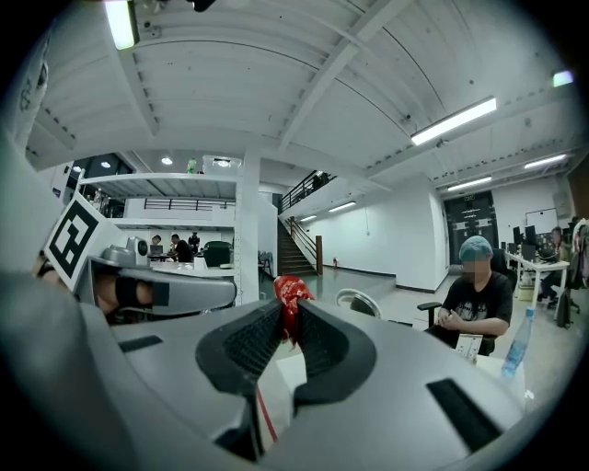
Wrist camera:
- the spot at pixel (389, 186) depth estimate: 3327 mm
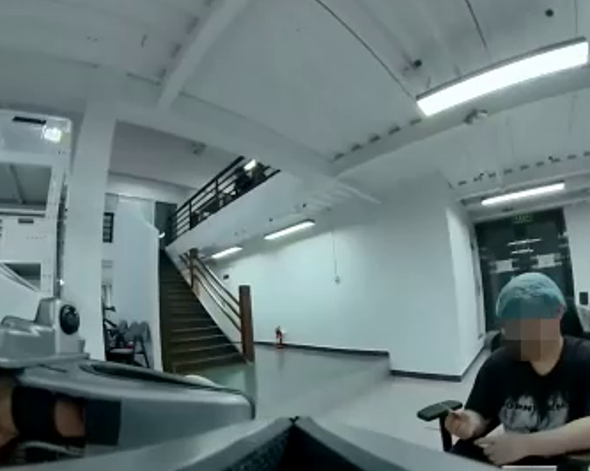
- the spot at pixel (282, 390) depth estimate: 2687 mm
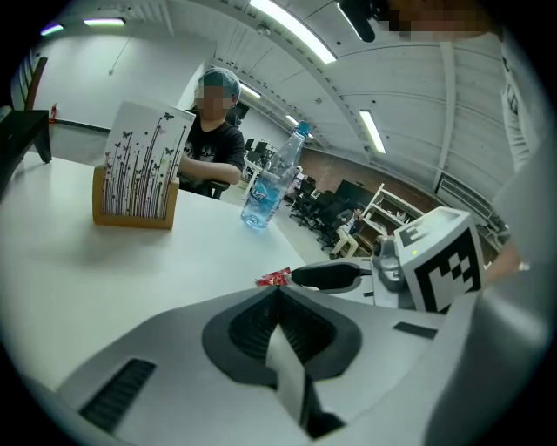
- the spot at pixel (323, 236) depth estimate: 3264 mm
